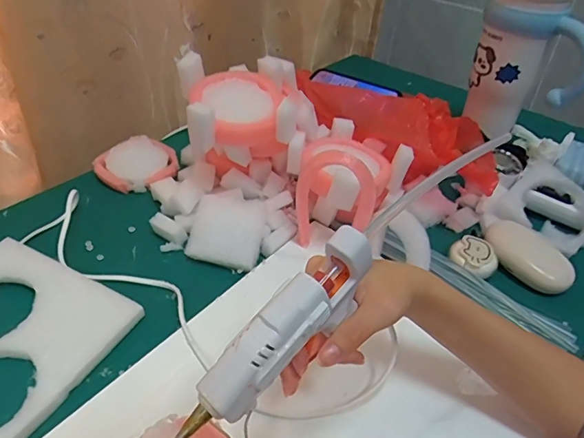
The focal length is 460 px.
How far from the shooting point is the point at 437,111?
650 millimetres

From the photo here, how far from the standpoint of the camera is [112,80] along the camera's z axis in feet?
2.35

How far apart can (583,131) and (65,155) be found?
78.8 centimetres

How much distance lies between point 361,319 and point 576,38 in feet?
1.64

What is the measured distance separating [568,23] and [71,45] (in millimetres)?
661

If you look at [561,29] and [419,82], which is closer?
[561,29]

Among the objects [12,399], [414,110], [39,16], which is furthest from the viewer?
[39,16]

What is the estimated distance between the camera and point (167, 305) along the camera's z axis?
443mm

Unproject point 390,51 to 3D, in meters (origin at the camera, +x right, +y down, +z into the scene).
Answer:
(0.272, -0.459, 1.259)

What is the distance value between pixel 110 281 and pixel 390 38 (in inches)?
40.88

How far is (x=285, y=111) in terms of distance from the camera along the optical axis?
0.48 meters

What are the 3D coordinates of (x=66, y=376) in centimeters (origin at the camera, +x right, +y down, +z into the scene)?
(-18.8, 13.1, 38.2)

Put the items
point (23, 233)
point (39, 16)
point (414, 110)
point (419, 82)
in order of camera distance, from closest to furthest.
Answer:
1. point (23, 233)
2. point (414, 110)
3. point (39, 16)
4. point (419, 82)

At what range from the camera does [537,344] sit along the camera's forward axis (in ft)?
1.13

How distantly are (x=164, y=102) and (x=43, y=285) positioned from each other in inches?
16.80

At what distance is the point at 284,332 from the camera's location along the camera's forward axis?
224 millimetres

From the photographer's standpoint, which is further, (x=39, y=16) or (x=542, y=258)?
(x=39, y=16)

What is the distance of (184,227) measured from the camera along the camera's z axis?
0.52m

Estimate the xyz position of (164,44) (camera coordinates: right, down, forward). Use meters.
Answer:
(-0.203, -0.278, 0.731)

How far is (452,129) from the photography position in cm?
57.2

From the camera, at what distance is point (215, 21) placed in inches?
30.87

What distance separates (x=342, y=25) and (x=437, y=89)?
0.861 ft

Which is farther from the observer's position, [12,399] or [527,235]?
[527,235]
